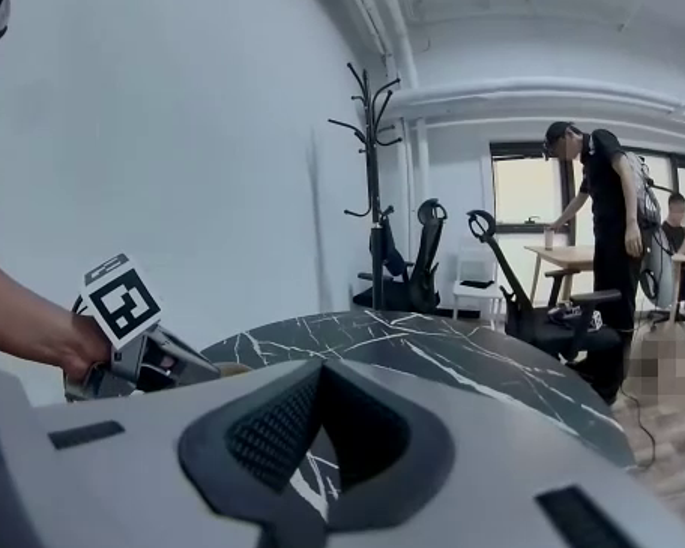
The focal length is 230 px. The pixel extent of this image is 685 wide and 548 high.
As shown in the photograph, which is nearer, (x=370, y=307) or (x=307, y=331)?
(x=307, y=331)

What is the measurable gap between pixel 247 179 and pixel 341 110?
1.190 metres

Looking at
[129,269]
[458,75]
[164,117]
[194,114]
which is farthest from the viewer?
[458,75]

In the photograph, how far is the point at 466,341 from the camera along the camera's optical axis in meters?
0.502

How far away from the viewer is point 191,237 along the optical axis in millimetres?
552

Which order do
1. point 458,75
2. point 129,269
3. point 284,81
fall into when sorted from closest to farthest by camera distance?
point 129,269
point 284,81
point 458,75

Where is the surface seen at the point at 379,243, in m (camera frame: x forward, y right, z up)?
(1.030, 0.171, 0.137)

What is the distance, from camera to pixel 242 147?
68.3 centimetres

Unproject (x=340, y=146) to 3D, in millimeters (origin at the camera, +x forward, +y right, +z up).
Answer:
(1435, -6, 894)

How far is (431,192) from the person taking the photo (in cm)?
195.0

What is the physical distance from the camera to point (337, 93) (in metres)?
1.357

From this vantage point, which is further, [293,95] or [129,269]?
[293,95]

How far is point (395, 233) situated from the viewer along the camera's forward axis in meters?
2.200

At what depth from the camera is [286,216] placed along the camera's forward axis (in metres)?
0.949

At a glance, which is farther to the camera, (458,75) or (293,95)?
(458,75)

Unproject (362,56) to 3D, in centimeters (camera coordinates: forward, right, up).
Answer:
(184.7, 27.1, 239.0)

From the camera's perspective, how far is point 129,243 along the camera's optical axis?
15.60 inches

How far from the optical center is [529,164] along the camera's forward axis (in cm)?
183.1

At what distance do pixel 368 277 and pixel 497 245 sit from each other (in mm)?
827

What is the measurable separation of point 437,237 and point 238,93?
154.9 centimetres

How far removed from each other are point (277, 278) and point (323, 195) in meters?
0.605

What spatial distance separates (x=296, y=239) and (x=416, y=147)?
1649 millimetres

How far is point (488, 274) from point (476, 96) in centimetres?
156.6
